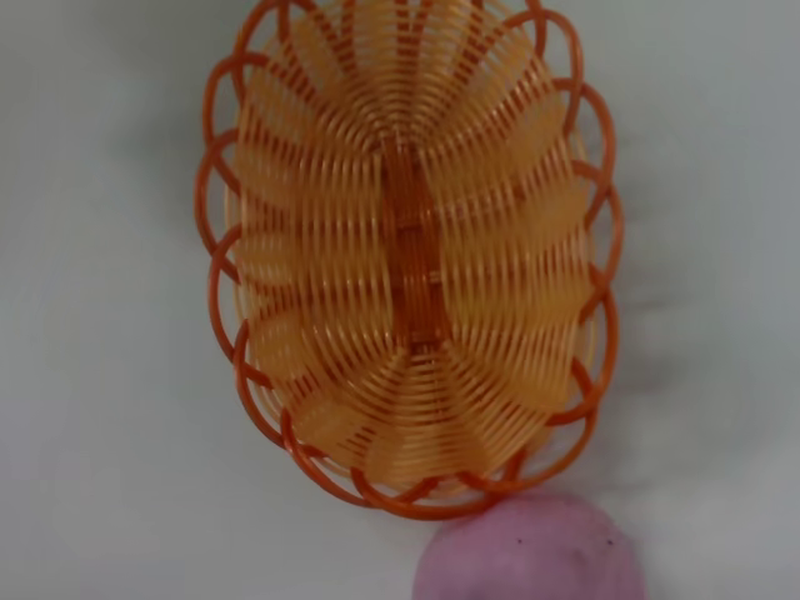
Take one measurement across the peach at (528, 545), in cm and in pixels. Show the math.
Physical size ≈ 5.5 cm
Opposite edges: (428, 545), (631, 545)
Size in the image = 631 - 428 = 203 px
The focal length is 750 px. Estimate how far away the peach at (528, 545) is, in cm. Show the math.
Depth = focal length × physical size / size in the image = 750 × 5.5 / 203 = 20.3 cm
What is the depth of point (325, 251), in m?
0.251
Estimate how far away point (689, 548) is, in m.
0.236
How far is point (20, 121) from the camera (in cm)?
28.0
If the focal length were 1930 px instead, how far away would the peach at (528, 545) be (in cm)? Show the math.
Depth = focal length × physical size / size in the image = 1930 × 5.5 / 203 = 52.3 cm
